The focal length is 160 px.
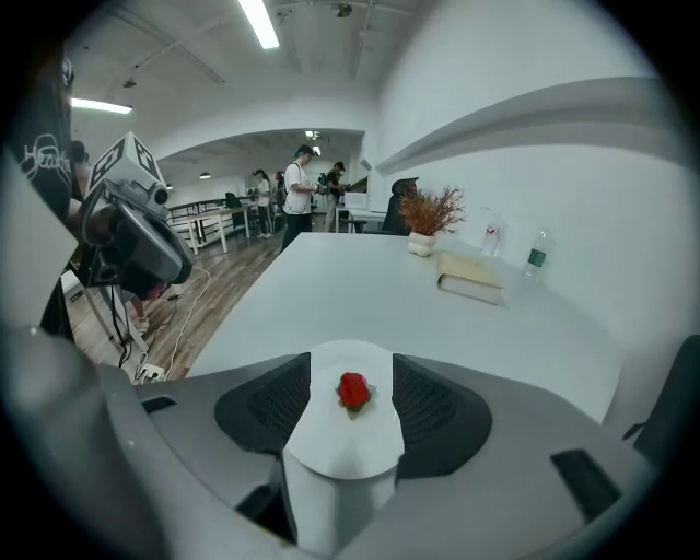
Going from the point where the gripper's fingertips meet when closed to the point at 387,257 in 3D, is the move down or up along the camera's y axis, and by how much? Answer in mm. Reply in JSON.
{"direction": "up", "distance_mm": 119}

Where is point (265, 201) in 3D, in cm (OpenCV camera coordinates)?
(-200.6, -175.8, 342.8)

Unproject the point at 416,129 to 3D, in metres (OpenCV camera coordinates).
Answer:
(0.570, -1.291, 1.108)

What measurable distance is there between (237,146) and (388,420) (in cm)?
603.7

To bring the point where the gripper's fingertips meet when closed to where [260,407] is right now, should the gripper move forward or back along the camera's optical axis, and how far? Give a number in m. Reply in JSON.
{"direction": "back", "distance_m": 0.051}

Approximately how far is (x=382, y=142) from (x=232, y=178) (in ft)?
14.549

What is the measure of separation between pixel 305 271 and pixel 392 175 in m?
2.365

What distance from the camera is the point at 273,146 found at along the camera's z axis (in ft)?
12.089

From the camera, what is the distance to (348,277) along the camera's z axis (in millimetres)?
411

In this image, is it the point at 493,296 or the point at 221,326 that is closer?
the point at 221,326

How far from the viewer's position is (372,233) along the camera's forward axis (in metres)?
1.119

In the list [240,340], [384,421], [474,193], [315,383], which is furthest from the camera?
[474,193]

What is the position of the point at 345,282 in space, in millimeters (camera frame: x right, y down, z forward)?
(-14, 14, 384)

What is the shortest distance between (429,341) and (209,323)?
5.419 feet

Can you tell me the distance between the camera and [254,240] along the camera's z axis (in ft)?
11.404

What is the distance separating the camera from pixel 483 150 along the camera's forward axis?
2.143 feet

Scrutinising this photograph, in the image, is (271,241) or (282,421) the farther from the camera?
(271,241)

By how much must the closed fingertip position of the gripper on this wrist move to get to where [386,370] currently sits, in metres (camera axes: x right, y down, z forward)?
(0.049, 0.058, 0.073)

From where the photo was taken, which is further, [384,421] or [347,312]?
[347,312]

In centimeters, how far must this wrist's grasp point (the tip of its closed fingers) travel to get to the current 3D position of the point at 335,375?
9.0

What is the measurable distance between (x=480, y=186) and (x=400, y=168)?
1.403 m

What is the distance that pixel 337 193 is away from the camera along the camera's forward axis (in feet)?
11.481

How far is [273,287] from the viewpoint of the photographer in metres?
0.349

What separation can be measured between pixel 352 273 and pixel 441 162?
1.315 metres

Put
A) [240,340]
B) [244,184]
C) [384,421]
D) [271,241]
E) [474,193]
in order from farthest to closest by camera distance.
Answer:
1. [244,184]
2. [271,241]
3. [474,193]
4. [240,340]
5. [384,421]

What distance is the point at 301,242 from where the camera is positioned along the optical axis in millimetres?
684

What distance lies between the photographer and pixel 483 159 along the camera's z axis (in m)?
0.670
